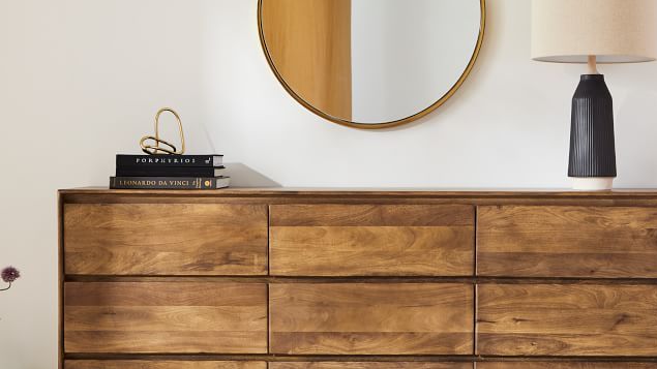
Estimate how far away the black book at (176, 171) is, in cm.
247.5
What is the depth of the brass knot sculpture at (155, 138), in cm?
270.5
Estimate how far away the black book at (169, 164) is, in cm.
248.2
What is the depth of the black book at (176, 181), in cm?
246.3
